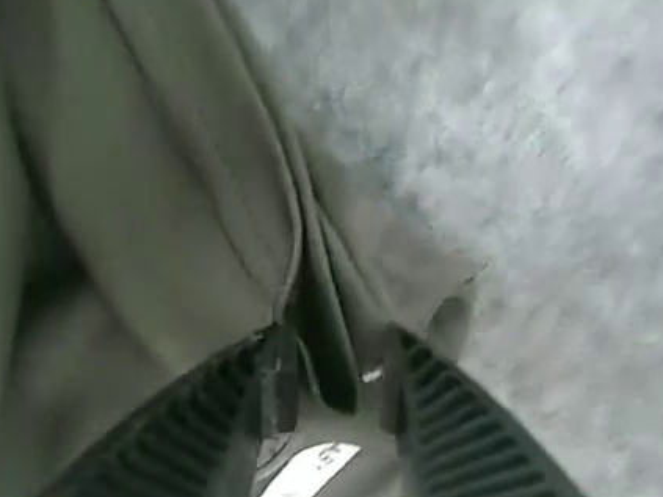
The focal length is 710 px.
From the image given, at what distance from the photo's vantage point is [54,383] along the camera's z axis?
15.5 cm

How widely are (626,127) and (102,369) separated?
12.9 centimetres

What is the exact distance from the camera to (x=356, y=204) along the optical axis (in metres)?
0.154

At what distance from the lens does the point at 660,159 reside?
0.163 meters

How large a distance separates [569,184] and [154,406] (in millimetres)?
106

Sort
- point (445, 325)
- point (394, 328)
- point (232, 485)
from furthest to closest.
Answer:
point (445, 325), point (394, 328), point (232, 485)

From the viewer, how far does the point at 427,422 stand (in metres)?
0.106

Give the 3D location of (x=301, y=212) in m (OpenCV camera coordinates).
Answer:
(-0.006, -0.007, 0.145)

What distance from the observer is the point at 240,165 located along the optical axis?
14.7 centimetres

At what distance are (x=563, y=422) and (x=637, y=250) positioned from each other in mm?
46

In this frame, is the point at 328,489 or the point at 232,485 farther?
the point at 328,489

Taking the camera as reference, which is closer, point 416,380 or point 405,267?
point 416,380

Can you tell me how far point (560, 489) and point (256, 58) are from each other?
0.103 metres

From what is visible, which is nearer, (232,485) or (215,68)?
(232,485)

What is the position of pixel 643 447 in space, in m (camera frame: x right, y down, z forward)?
(0.077, 0.049, 0.179)

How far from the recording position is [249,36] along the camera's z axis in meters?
0.153

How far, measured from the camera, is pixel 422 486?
0.306 ft

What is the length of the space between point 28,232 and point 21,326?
0.070 ft

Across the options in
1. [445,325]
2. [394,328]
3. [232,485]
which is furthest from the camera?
[445,325]

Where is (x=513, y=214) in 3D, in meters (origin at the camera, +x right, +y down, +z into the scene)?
(0.042, -0.008, 0.165)

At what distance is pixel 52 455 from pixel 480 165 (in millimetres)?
115

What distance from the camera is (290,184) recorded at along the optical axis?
5.66 inches

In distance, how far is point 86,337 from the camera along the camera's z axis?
156 millimetres
